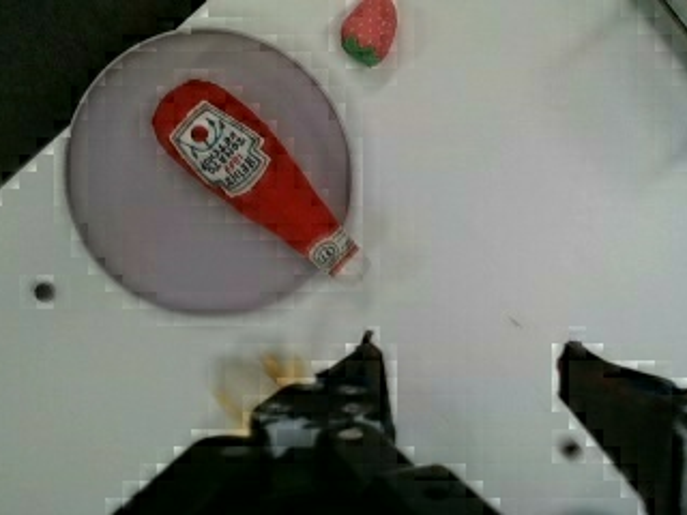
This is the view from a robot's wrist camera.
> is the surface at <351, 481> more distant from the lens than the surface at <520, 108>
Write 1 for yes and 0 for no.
0
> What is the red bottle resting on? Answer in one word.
Plate
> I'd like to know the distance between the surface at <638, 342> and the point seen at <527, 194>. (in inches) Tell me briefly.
Approximately 6.5 in.
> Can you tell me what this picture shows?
A robot gripper's dark jaws reach over a white table with a red ketchup bottle on a round greyish plate and a strawberry nearby.
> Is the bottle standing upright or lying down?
The bottle is lying down on its side.
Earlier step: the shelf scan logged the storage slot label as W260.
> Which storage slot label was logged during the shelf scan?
The logged storage slot label was W260.
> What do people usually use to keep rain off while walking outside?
An umbrella
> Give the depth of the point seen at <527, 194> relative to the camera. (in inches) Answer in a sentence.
Its depth is about 23.4 in.
